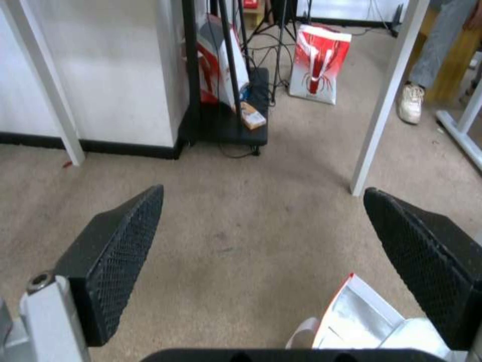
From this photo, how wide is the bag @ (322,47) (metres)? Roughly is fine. I'd say 0.26 m.
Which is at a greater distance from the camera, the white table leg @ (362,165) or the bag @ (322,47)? The bag is further.
